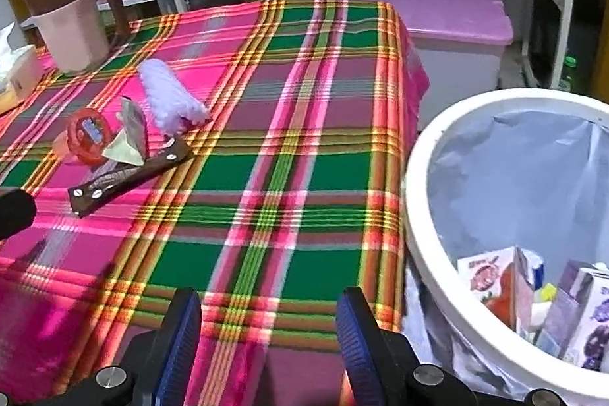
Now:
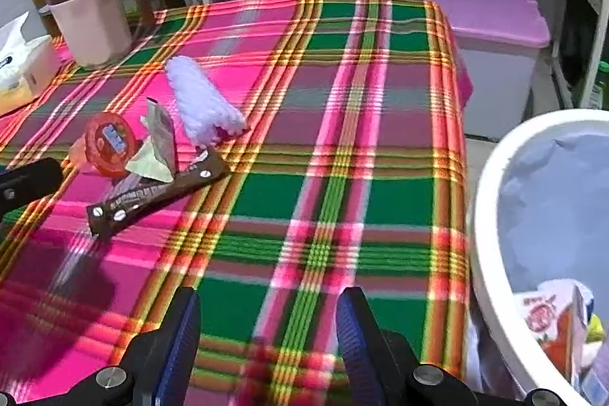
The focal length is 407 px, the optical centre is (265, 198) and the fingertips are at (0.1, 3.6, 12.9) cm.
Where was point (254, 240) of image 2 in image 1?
[212, 208]
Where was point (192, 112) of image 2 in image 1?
[161, 105]
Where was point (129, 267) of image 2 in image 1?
[104, 237]
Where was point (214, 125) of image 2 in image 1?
[179, 115]
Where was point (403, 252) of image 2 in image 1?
[341, 211]
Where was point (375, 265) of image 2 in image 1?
[316, 223]
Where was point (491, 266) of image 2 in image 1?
[421, 223]
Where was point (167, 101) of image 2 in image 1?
[140, 99]
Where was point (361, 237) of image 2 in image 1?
[304, 201]
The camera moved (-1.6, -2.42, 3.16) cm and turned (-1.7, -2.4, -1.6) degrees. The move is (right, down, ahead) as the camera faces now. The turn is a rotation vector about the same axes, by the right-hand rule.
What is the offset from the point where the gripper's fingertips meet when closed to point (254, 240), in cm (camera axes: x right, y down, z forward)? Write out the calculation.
Match in image 1: (212, 208)
Lens distortion: small
Without the rotation = (212, 208) rotated by (1.7, 2.4, 1.6) degrees = (229, 195)
Parallax in y = 195 - 240 = -45 px
Pixels from centre = 195 - 198 = -3 px
Depth = (focal length * move down - pixels from centre * move ahead) / parallax = (407 * (-2.42) - (-3) * 3.16) / (-45) = (-984.94 - (-9.48)) / (-45) = -975.46 / (-45) = 21.7 cm
Right of the camera = (x - centre x) * depth / focal length = (254 - 265) * 21.7 / 407 = -0.6 cm
Down from the camera = (y - centre y) * depth / focal length = (240 - 198) * 21.7 / 407 = 2.2 cm
Offset = (right, down, depth) - fingertips = (-0.6, 2.2, 21.7) - (0.1, 3.6, 12.9) = (-0.7, -1.4, 8.8) cm
If I closed now, would that point be between the fingertips? no
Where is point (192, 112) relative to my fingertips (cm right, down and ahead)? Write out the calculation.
Match in image 1: (161, 105)
Lens distortion: too large to triangulate
Depth by eye ≈ 27.0 cm
Right of the camera ≈ -5.0 cm
Down from the camera ≈ -5.9 cm
Offset = (right, down, depth) - fingertips = (-5.0, -5.9, 27.0) - (0.1, 3.6, 12.9) = (-5.1, -9.5, 14.1) cm
If I closed now, would that point be between the fingertips? no
